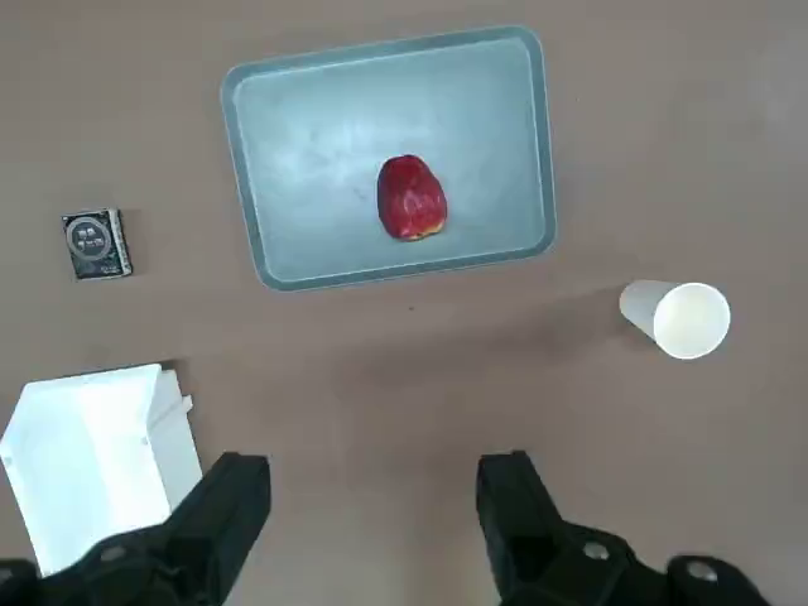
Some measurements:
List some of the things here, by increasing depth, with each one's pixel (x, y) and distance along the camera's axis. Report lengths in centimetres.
red apple: [412, 202]; 47.9 cm
white paper cup: [687, 321]; 49.3 cm
small black box: [95, 239]; 53.8 cm
blue-gray tray: [311, 135]; 54.1 cm
white box: [89, 458]; 60.3 cm

